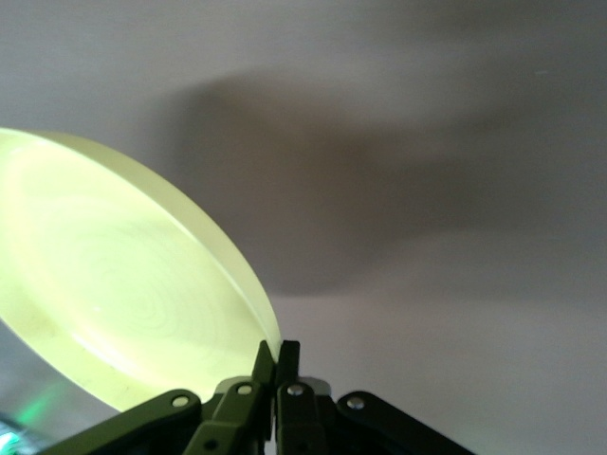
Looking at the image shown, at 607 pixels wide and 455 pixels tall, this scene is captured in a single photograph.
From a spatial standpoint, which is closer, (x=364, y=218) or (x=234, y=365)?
(x=234, y=365)

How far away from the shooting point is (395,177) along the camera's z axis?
0.796 ft

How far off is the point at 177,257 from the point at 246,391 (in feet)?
0.214

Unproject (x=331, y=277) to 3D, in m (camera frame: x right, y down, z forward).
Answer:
(0.021, 0.040, 0.308)

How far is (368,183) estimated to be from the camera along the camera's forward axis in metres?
0.250

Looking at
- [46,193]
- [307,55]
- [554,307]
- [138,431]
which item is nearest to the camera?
[138,431]

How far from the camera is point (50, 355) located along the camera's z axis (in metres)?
0.215

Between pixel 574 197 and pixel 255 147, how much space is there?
0.671ft

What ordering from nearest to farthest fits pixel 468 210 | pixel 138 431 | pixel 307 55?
pixel 138 431 < pixel 307 55 < pixel 468 210

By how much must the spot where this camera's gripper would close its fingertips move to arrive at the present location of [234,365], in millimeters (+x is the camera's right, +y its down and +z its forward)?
(-26, 11, 25)

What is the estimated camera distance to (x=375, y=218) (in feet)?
0.866

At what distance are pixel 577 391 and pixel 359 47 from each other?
0.321 metres

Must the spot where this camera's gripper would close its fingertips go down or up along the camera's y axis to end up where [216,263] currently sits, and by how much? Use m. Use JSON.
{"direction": "up", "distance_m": 0.048}

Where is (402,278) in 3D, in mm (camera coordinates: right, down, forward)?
(76, 39, 287)

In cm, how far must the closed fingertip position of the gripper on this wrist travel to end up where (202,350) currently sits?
5.2

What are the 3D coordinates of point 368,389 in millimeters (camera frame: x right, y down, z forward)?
(65, 166, 379)

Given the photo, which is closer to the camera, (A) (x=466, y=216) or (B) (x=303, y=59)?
(B) (x=303, y=59)

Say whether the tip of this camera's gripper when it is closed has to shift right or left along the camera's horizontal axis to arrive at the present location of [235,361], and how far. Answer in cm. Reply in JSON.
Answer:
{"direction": "left", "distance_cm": 2.5}

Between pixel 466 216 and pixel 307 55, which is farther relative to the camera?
pixel 466 216

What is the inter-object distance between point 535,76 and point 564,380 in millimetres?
250

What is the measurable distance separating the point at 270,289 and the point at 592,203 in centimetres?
24.7

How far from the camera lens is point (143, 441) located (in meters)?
0.095

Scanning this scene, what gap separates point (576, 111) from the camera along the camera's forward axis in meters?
0.193

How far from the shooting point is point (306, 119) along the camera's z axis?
23.8 cm

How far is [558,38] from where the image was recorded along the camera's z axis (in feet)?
0.584

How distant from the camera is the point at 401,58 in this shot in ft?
0.664

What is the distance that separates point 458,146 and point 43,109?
0.321 m
